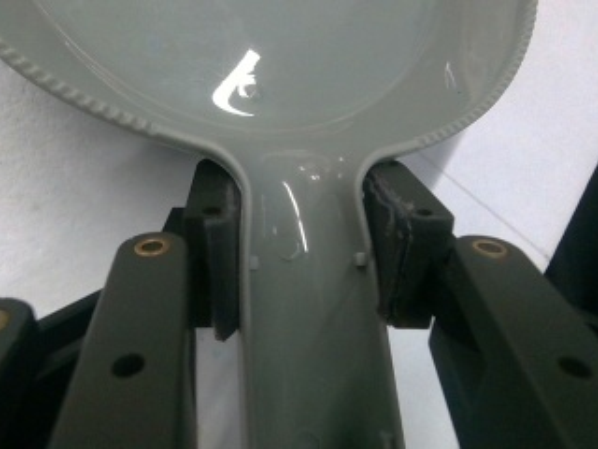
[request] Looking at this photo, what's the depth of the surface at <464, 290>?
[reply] 6.8 cm
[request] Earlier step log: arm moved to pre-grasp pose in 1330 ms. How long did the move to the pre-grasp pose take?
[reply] The move to the pre-grasp pose took 1330 ms.
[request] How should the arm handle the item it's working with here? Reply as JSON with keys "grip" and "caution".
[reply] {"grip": "keep both fingers on opposite sides of the handle near the neck", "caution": "the plastic looks smooth and glossy, so move slowly and watch for slipping or twisting"}
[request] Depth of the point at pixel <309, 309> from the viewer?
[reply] 8.1 cm
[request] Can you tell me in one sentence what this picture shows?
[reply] A dark two-fingered gripper is closed around the handle of a glossy grey plastic item with a wide, ridged-edge head, over a whitish surface.
